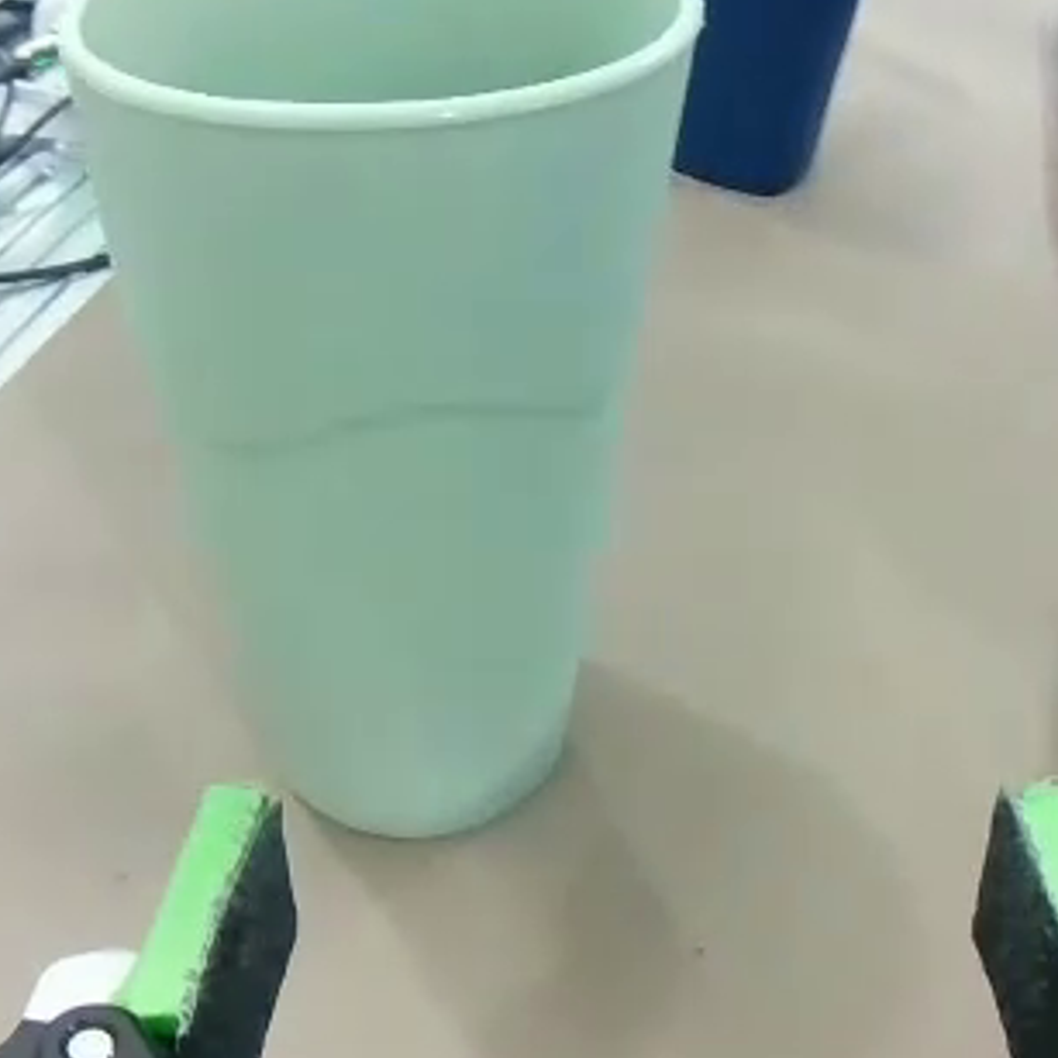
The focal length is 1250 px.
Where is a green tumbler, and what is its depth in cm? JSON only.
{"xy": [380, 122], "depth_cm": 12.7}
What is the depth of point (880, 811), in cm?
25.9
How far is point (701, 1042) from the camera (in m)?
0.218
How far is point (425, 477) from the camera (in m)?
0.168
